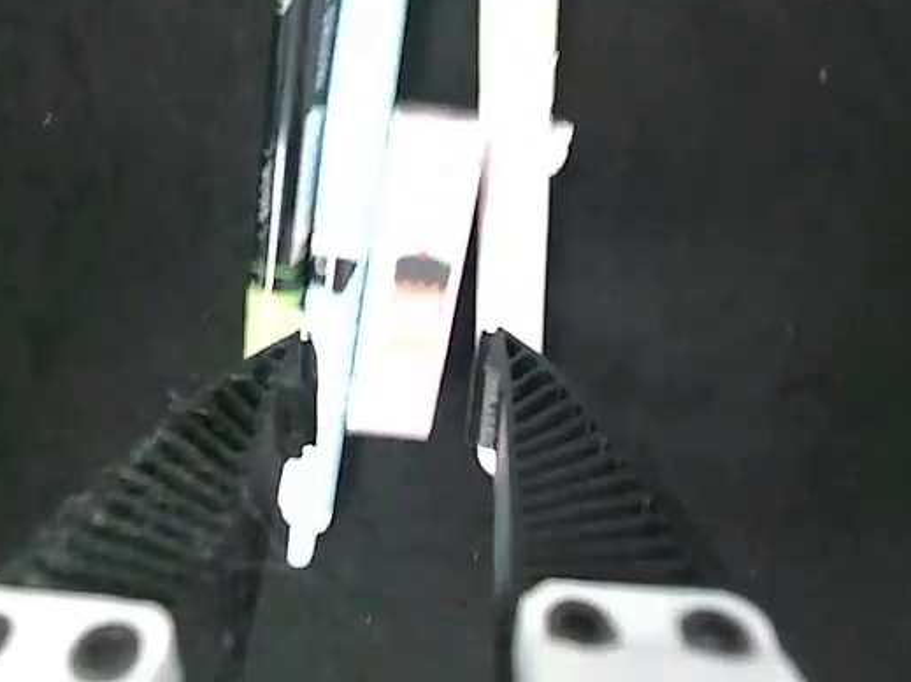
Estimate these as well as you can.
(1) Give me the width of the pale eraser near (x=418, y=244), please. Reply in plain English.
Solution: Around 1.8 centimetres, I'd say.
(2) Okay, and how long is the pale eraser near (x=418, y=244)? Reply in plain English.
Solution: That's around 6.8 centimetres.
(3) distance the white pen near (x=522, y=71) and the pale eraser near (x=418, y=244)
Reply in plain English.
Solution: They're about 3.6 centimetres apart.
